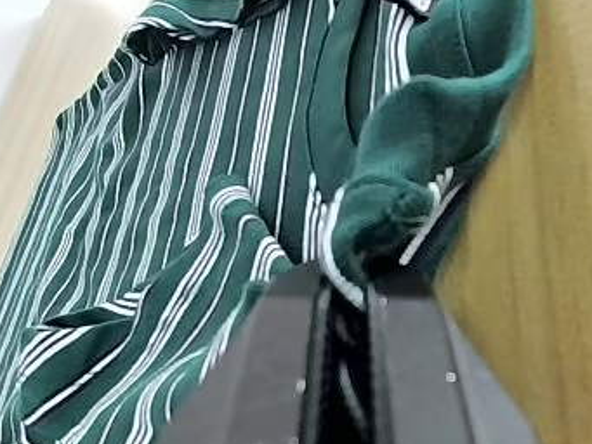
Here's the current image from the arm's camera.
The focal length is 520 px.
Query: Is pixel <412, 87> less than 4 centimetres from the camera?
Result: no
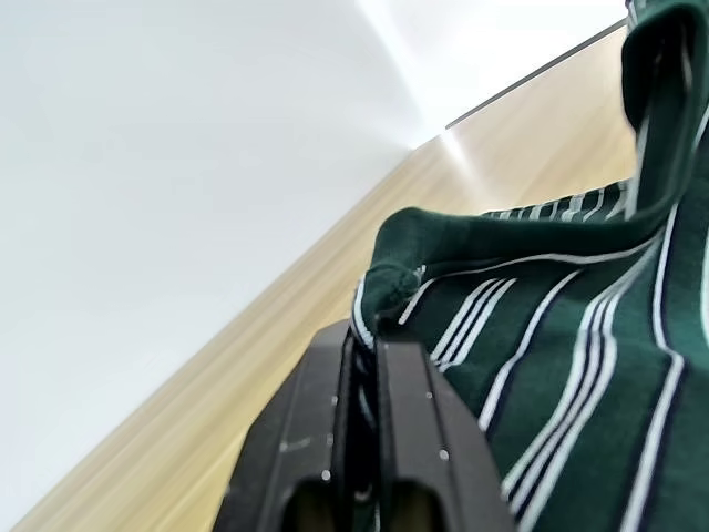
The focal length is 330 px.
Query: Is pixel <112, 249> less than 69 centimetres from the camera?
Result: yes
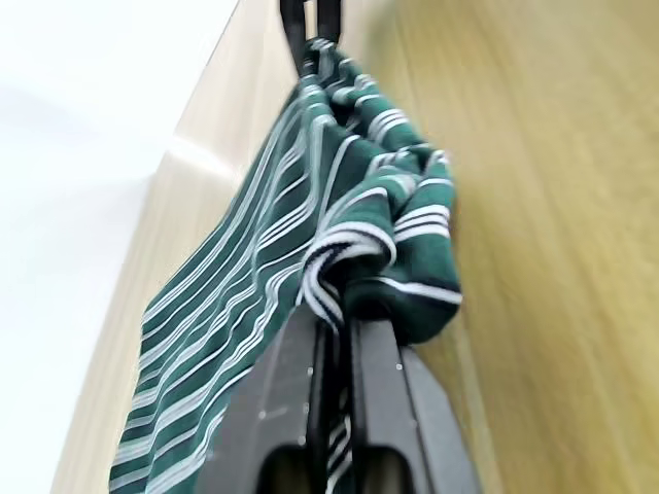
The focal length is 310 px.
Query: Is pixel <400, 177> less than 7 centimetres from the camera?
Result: no
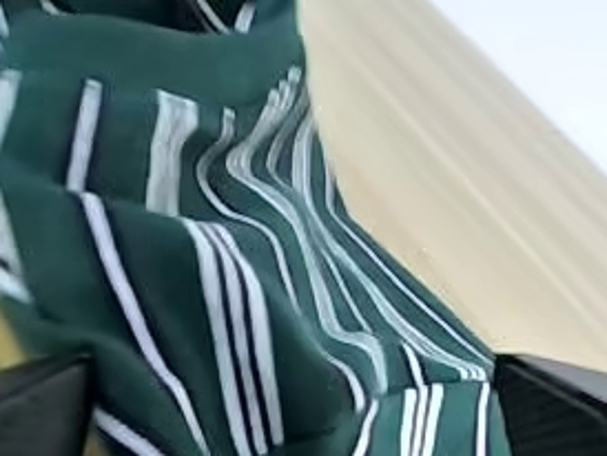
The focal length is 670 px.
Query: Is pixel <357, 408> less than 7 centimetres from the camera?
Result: no
